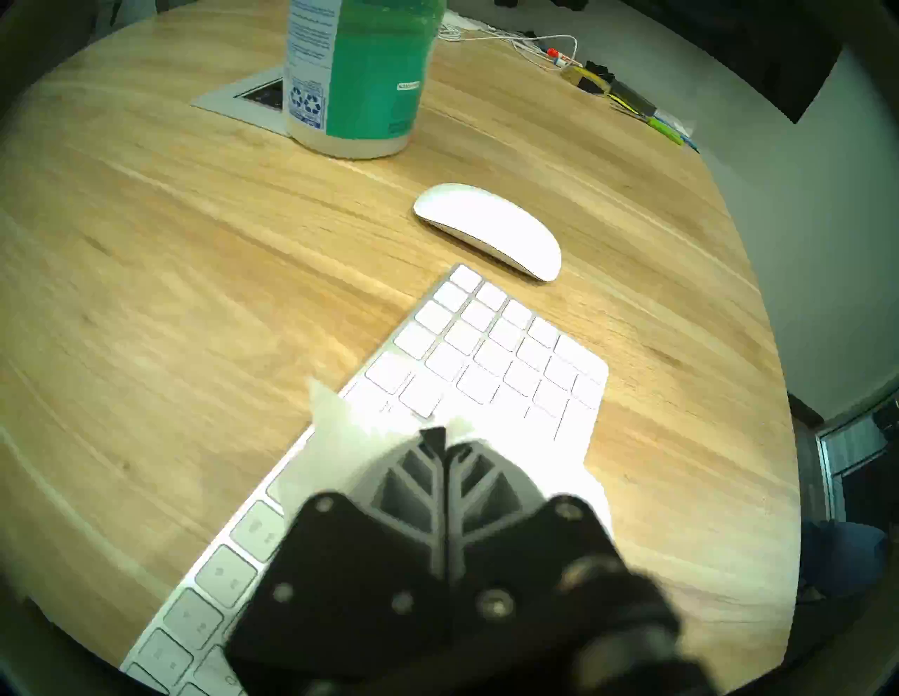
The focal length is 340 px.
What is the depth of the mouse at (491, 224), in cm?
24.4
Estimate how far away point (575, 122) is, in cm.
47.2
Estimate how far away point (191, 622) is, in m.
0.086
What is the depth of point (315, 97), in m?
0.211
